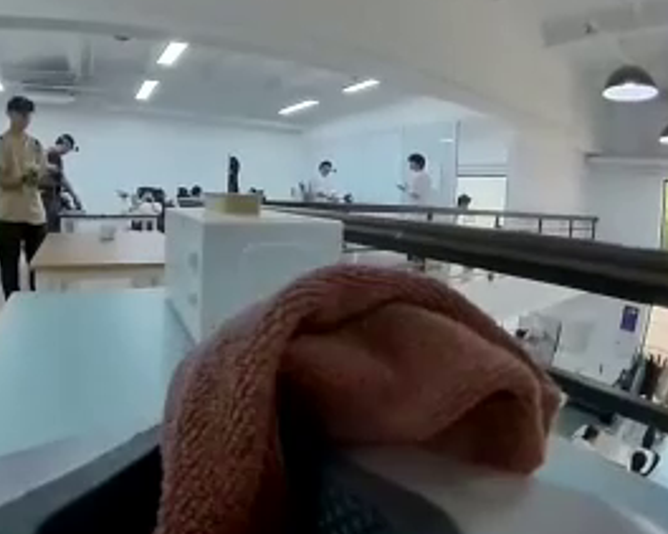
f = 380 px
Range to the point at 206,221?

64.2 centimeters

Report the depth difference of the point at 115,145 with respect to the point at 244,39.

218.0 centimeters

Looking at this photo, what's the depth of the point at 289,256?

74.6 centimeters

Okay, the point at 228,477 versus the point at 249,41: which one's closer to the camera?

The point at 228,477

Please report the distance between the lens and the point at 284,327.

8.3 centimeters

